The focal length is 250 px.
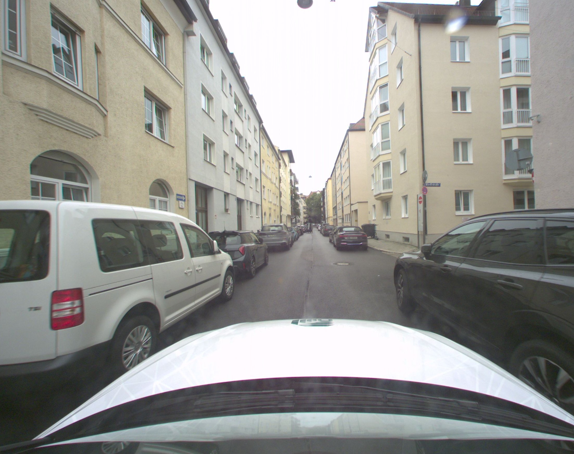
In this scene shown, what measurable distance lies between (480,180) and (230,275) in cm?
1426

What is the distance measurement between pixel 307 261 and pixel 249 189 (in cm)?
1511

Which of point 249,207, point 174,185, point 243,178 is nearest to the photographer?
point 174,185

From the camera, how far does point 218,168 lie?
1628cm

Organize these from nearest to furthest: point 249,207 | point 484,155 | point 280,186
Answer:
point 484,155, point 249,207, point 280,186

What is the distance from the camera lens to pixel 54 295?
2.22 metres

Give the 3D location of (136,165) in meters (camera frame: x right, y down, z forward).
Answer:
(-5.11, -2.10, 9.11)

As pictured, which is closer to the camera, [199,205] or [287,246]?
[199,205]

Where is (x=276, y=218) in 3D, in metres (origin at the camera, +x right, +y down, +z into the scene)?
(-1.50, -1.40, 42.46)

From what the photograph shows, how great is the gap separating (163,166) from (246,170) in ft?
43.9

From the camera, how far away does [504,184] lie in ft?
42.1

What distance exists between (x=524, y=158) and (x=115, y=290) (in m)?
9.25

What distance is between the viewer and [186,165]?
40.5 feet

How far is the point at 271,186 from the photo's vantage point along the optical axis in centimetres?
3792

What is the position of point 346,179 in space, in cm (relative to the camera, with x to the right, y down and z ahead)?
(949, -732, 3878)

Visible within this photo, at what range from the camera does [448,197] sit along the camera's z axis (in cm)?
1289

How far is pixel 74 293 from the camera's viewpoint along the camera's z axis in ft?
7.55

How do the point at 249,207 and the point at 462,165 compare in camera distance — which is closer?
the point at 462,165

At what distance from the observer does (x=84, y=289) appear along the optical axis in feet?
7.61

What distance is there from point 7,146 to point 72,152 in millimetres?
1375

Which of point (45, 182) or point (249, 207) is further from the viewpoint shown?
point (249, 207)

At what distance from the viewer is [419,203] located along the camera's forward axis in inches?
503

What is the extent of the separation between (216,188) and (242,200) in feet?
21.9
